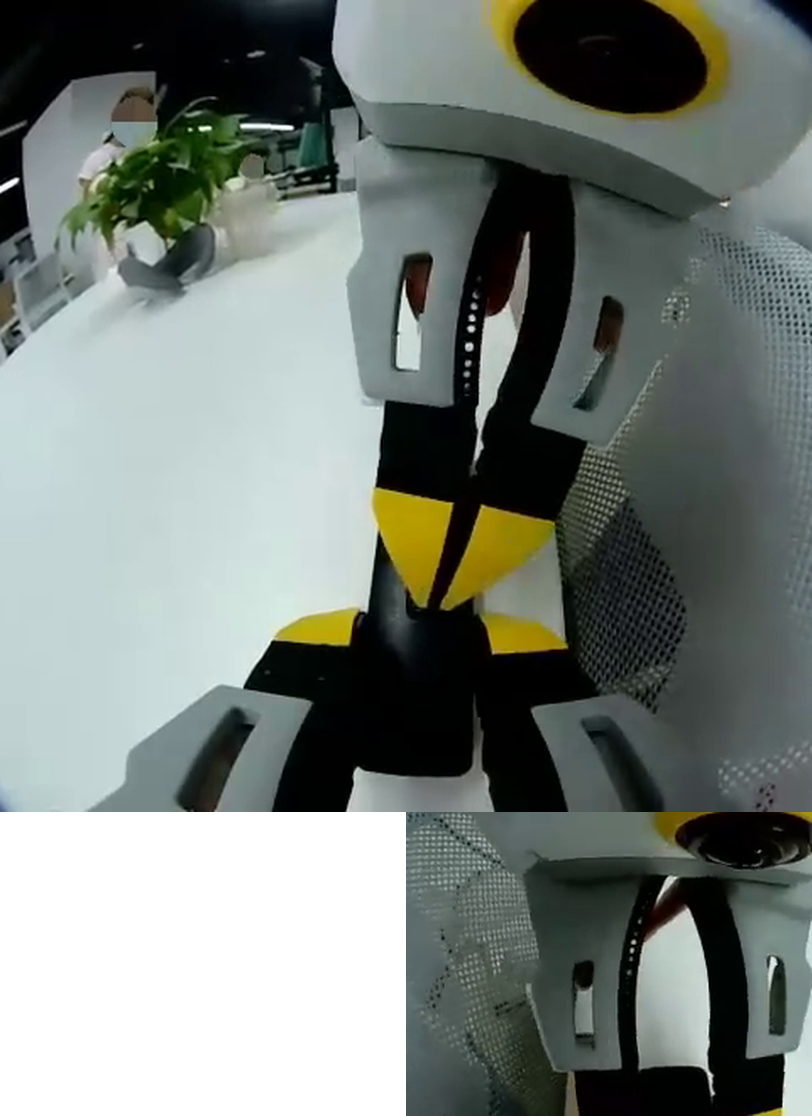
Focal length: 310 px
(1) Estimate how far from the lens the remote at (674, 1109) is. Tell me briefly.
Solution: Depth: 0.14 meters.
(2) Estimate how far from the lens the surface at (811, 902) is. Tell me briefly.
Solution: Depth: 0.09 meters.
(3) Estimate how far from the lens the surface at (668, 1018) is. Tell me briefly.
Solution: Depth: 0.19 meters.
